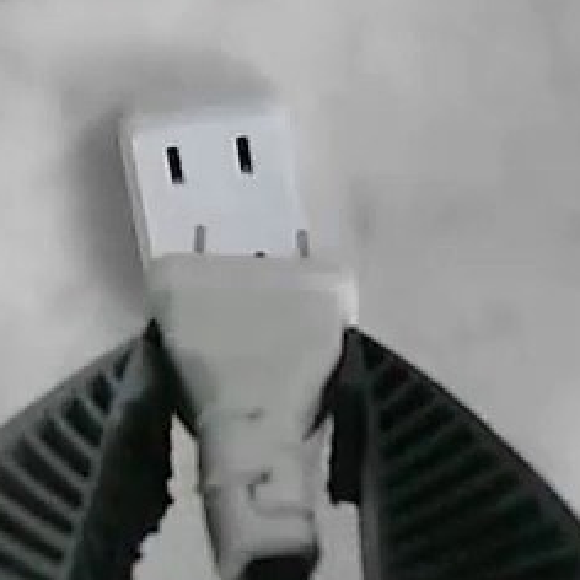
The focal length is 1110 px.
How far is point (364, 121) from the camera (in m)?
0.220
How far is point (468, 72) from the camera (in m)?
0.221
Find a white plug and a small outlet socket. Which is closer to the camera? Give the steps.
White plug: pixel (242, 446), depth ~ 11.2 cm
Small outlet socket: pixel (207, 183), depth ~ 21.4 cm
Comparison: 11.2 < 21.4
Closer: white plug
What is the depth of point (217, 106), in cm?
21.6
